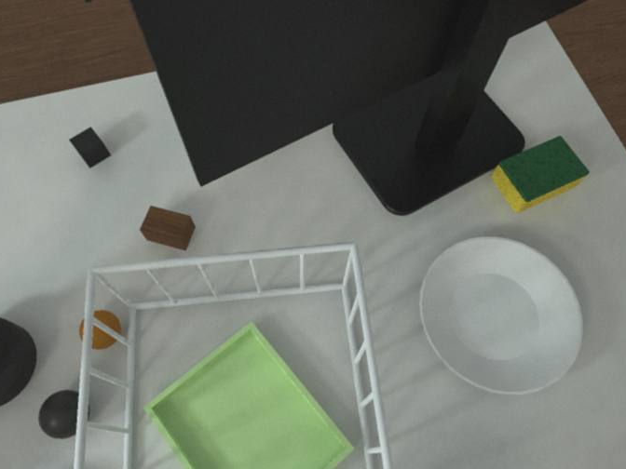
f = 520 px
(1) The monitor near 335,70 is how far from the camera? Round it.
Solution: The depth is 46 centimeters.
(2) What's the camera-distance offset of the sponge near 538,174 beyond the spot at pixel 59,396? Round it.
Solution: About 12 centimeters.
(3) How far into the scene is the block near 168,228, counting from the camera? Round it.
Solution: I'd estimate 60 centimeters.
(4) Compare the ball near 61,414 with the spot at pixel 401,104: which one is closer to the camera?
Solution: It's the ball near 61,414.
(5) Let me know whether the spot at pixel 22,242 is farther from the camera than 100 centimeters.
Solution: Nope
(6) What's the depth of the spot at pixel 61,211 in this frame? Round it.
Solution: Roughly 64 centimeters from the viewpoint.
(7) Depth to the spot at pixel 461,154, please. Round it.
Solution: 68 centimeters, roughly.
